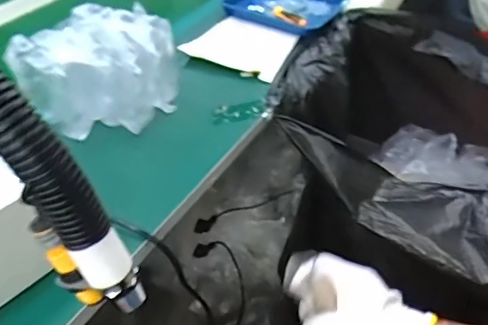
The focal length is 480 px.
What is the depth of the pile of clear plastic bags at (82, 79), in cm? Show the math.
Opposite edges: (5, 65), (182, 65)
Actual span ≈ 24.6 cm
Span in pixels = 182 - 5 = 177 px
Depth = focal length · actual span / span in pixels = 480 · 24.6 / 177 = 66.7 cm
